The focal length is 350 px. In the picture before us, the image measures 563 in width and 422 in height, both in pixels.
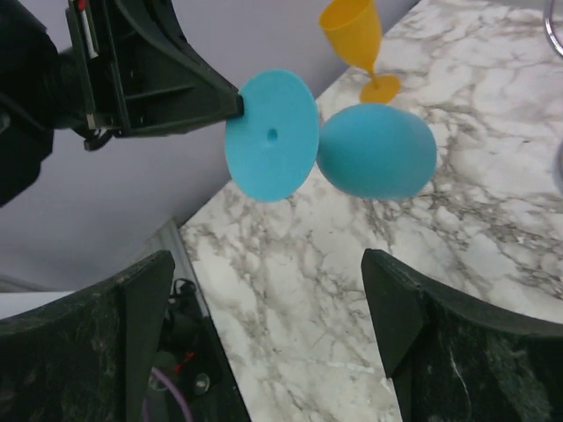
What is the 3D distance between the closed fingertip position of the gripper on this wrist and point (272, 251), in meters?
0.427

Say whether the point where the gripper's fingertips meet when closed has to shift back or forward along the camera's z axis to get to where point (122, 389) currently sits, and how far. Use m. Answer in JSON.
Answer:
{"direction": "back", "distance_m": 0.050}

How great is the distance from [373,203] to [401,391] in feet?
1.392

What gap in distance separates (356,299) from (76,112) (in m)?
0.373

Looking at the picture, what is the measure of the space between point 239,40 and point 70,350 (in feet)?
2.076

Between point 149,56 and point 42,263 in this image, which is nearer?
point 149,56

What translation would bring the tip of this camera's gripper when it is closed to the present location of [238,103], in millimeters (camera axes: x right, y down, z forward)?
(-20, -84, 60)

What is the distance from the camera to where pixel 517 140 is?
1.446 feet

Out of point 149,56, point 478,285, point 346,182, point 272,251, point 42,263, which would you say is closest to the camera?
point 149,56

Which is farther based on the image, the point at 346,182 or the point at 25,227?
the point at 25,227

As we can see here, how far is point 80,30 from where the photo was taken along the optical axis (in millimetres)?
217

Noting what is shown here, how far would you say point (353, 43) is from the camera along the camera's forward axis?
0.504 m

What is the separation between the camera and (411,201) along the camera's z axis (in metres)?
0.480

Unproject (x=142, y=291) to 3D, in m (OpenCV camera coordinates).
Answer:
(-0.047, 0.026, 0.114)

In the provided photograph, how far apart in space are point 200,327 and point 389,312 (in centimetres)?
50.9

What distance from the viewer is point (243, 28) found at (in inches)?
23.69

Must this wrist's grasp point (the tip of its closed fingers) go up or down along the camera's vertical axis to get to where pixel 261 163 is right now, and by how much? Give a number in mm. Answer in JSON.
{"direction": "up", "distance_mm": 47}

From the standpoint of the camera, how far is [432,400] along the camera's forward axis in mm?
84

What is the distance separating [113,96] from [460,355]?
254 mm

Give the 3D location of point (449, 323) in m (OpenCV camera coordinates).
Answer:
(0.036, 0.024, 0.075)

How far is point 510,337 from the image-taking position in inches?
2.18

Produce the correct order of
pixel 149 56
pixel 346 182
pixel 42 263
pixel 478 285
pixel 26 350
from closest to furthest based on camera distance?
pixel 26 350
pixel 149 56
pixel 346 182
pixel 478 285
pixel 42 263

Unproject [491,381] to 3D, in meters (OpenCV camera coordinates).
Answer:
(0.038, 0.031, 0.062)

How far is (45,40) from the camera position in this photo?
0.256 metres

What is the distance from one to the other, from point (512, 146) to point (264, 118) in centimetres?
39.0

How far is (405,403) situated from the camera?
101 mm

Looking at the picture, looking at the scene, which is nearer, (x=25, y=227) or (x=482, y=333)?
(x=482, y=333)
